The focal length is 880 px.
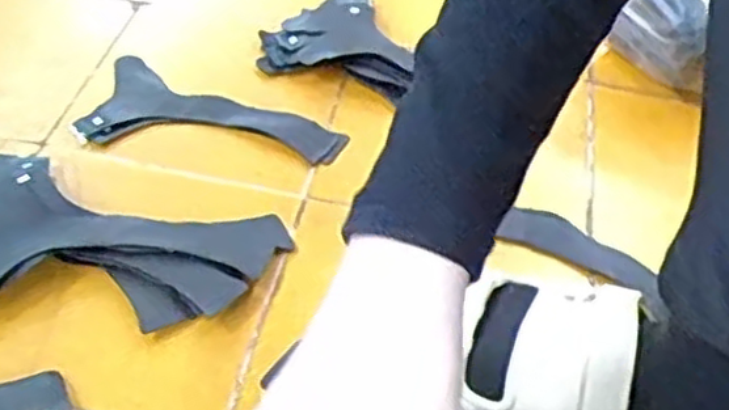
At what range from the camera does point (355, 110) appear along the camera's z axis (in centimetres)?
69.2

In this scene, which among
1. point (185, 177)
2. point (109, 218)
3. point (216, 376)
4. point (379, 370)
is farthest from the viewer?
point (185, 177)

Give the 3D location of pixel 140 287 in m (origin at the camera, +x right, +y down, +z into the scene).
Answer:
(-0.139, 0.051, 0.543)

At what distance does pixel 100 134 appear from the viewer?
64.2 centimetres

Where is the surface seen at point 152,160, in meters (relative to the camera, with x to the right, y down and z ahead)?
(-0.156, -0.033, 0.637)

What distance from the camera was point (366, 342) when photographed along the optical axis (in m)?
0.296

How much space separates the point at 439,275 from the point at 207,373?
0.265 m

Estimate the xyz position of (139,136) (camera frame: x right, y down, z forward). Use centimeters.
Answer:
(-16.8, -5.1, 64.8)

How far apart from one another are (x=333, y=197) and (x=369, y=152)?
2.12 inches

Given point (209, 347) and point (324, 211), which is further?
point (324, 211)

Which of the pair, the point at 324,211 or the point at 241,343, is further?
the point at 324,211

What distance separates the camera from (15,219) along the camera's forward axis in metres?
0.551

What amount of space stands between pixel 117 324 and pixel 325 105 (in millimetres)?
255

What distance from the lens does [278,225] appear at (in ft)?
1.941

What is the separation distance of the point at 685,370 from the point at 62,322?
0.347 meters

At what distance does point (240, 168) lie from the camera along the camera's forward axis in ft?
2.082

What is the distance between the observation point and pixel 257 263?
1.849ft

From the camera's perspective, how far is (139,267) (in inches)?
21.51

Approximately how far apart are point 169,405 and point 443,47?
0.909 ft

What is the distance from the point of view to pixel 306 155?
0.650 m

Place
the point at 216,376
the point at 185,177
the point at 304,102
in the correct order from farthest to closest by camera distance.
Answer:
the point at 304,102, the point at 185,177, the point at 216,376

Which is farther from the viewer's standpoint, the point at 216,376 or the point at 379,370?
the point at 216,376

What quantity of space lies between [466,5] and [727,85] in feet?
0.317
